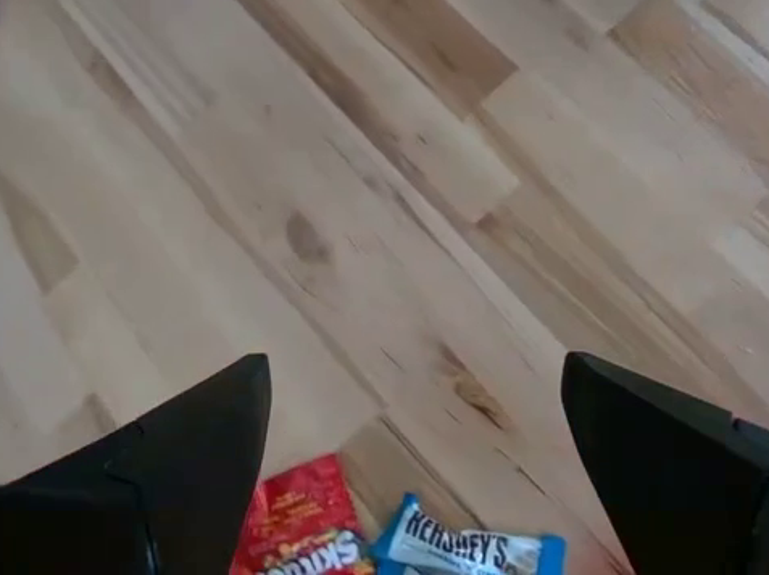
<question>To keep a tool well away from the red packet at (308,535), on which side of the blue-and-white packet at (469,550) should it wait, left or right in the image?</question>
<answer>right</answer>
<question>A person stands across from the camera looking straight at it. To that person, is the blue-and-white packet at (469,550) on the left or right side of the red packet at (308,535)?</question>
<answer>left</answer>
